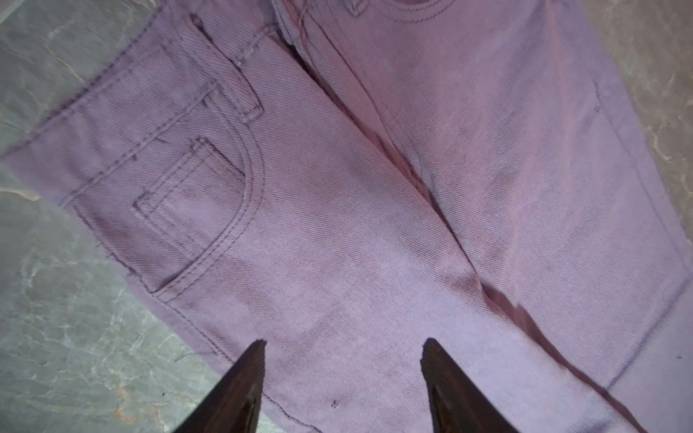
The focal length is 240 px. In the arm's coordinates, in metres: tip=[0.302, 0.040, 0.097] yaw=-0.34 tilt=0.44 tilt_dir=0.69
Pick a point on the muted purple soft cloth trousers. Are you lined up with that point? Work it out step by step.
Muted purple soft cloth trousers: at (347, 179)
Spot straight below the gripper: (319, 283)
Error right in the image ≈ 0.020 m
Error up in the image ≈ 0.066 m
Image right, in the arm's axes = (cos(yaw), sin(yaw)) = (cos(-0.34), sin(-0.34)) = (0.943, -0.333)
Image up, in the arm's axes = (-sin(yaw), cos(yaw)) = (0.333, 0.943)
Move = error right × image right + error up × image up = 0.020 × (0.943, -0.333) + 0.066 × (0.333, 0.943) = (0.041, 0.056) m
Target = tip + move = (0.302, 0.040) + (0.041, 0.056) = (0.343, 0.096) m
Distance to move = √(0.041² + 0.056²) = 0.069 m
Lined up (within 0.02 m)? 0.069 ≥ 0.02, so no
